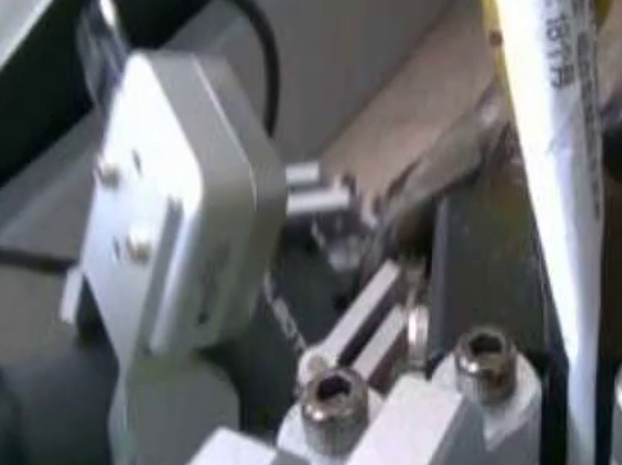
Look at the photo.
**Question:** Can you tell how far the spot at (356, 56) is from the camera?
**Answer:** 82.1 centimeters

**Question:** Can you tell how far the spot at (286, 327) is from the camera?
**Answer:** 23.7 centimeters

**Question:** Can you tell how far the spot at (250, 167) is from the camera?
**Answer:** 21.0 centimeters

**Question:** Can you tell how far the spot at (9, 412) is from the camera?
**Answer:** 23.1 centimeters

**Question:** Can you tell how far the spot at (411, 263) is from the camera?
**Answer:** 22.7 centimeters

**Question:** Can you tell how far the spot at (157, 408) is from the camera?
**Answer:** 22.9 centimeters

